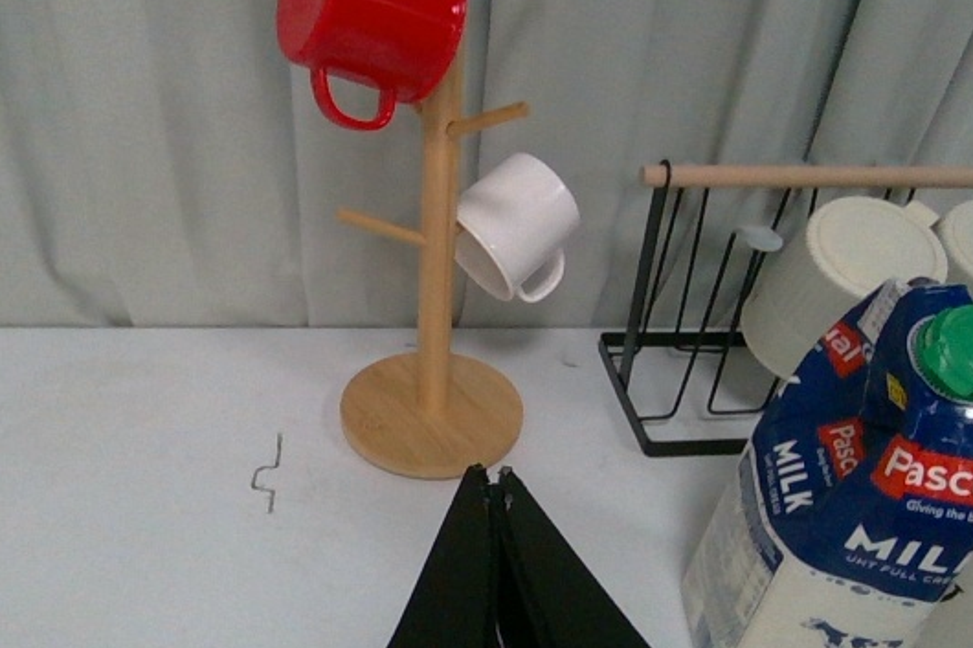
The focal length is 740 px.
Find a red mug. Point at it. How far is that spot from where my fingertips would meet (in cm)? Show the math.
Where the fingertips would meet: at (474, 472), depth ~ 10.2 cm
Red mug: at (369, 4), depth ~ 32.3 cm
Ahead = object depth - fingertip depth = 32.3 - 10.2 = 22.1 cm
Right of the fingertips ~ -2.6 cm
Down from the fingertips ~ -16.0 cm
Total distance = sqrt(ahead**2 + right**2 + down**2) = sqrt(22.1**2 + (-2.6)**2 + (-16.0)**2) = 27.4 cm
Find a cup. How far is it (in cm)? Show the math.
Pixel: (516, 213)
Edges: (472, 277), (564, 185)
Apparent size = sqrt((564 - 472)**2 + (277 - 185)**2) = 130 px
Physical size ~ 8.3 cm
Distance from the camera = focal length * physical size / apparent size = 740 * 8.3 / 130 = 47.2 cm
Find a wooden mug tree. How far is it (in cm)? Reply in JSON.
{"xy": [432, 412], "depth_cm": 49.6}
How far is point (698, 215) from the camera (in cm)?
51.5
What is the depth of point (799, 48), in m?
0.470
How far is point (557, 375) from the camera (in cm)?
55.6
